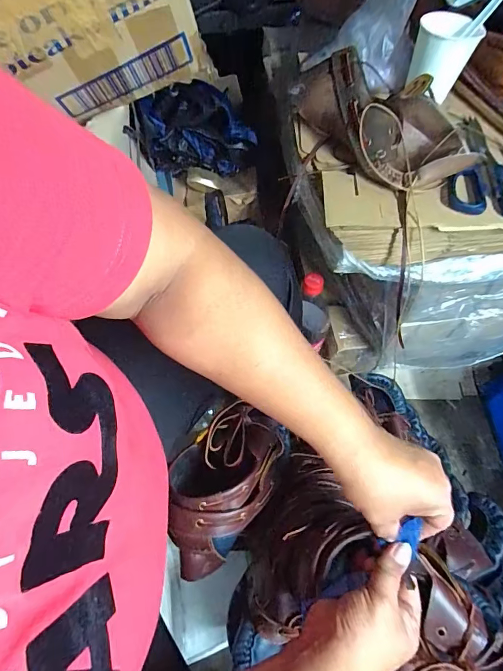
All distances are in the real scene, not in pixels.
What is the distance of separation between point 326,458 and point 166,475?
0.142m

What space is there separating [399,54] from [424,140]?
134 millimetres

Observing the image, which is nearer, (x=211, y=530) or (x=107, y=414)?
(x=107, y=414)

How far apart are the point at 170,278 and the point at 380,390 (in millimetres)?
500

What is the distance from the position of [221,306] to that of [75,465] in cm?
12.6

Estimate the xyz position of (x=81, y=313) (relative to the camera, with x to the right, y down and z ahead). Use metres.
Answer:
(-0.094, -0.012, 0.220)

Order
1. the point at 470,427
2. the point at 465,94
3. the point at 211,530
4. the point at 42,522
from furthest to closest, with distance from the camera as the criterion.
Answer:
the point at 470,427 → the point at 465,94 → the point at 211,530 → the point at 42,522

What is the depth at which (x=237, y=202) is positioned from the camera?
1.938 feet

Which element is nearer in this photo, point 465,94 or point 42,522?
point 42,522

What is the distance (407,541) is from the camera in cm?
34.6

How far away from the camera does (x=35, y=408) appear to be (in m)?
0.170

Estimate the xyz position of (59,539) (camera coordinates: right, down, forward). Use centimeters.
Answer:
(-8.7, 9.2, 18.0)

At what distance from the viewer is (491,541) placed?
586 mm

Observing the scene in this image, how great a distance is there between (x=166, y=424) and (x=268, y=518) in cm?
16.4

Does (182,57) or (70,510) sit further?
(182,57)

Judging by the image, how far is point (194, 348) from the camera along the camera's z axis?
268 millimetres

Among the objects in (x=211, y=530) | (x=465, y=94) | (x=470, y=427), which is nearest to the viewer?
(x=211, y=530)

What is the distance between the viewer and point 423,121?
18.38 inches

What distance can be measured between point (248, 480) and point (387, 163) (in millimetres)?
376

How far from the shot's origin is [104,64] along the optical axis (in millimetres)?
430

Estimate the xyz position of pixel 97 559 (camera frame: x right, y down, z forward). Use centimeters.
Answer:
(-7.8, 11.4, 20.3)

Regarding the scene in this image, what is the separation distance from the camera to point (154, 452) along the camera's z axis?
31.4 centimetres

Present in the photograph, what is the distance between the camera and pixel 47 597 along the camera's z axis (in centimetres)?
17.2
